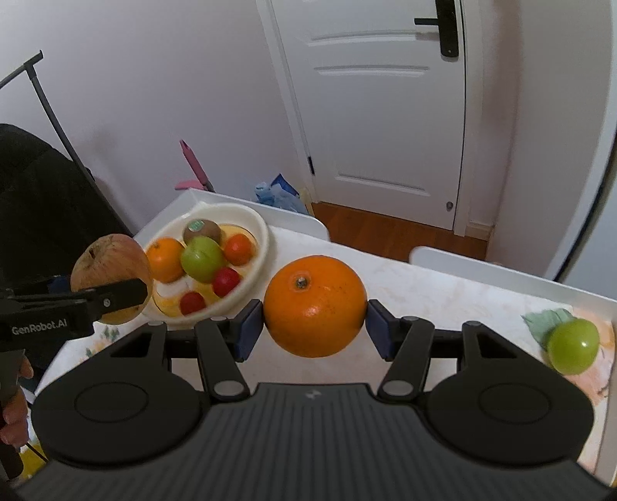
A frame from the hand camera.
> Distance of the blue bag @ (278, 194) from the lens, in inches?
40.2 inches
> Give an estimate of the distance between the bowl @ (262, 246) and the white table @ (424, 285). I need it in inches.
7.2 inches
> How far does the green apple @ (203, 258) lie from the point of view of this shot, in inches?
12.2 inches
> The white table @ (424, 285) vs the kiwi @ (203, 230), which is nearer the lens?
the white table
> Range to the bowl @ (262, 246), in inches?
12.8 inches
> Between the spot at (139, 160) and the spot at (265, 193), which is nearer the lens?
the spot at (139, 160)
